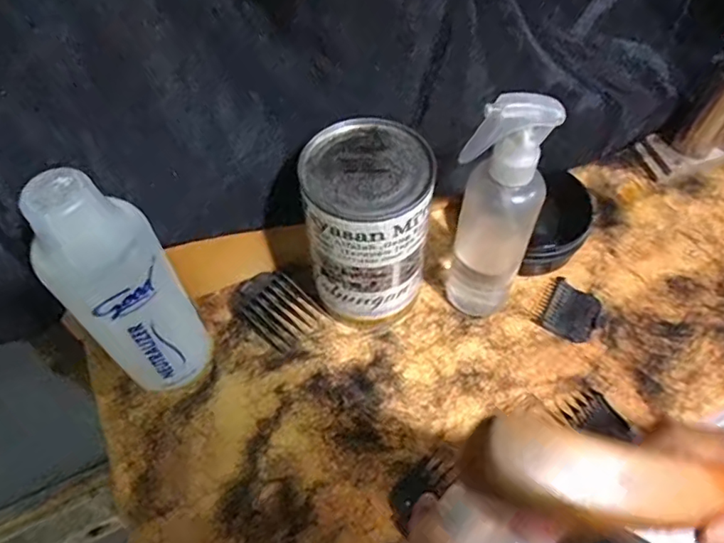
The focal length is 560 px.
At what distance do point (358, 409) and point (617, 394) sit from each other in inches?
7.59

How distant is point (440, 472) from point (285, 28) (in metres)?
0.310

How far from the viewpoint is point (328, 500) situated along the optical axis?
0.372m

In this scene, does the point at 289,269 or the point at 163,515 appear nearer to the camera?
the point at 163,515

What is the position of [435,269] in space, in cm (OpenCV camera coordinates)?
(6.3, -0.2, 47.9)

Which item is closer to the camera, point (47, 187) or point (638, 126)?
point (47, 187)

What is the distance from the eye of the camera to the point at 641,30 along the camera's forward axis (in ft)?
1.492

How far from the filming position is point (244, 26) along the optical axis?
34.7cm

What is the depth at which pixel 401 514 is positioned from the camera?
1.193ft

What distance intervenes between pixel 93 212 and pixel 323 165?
0.137 metres

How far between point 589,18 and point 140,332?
0.388 metres

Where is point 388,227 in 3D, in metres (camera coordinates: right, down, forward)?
(0.016, -0.027, 0.339)

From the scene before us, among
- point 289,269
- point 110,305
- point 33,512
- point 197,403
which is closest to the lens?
point 110,305

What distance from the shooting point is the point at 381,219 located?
337 mm

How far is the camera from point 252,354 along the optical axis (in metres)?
0.428

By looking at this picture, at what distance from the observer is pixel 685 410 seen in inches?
16.00

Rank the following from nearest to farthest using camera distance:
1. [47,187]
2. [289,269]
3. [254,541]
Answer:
[47,187] → [254,541] → [289,269]

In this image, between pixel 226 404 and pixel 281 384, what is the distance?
4.2 cm

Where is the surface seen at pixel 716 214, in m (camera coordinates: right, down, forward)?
(0.321, -0.052, 0.503)

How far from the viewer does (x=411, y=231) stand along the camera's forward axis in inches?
13.98

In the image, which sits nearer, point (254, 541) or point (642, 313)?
point (254, 541)

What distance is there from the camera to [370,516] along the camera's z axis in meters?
0.365

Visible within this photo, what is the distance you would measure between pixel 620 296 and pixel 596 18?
219 mm
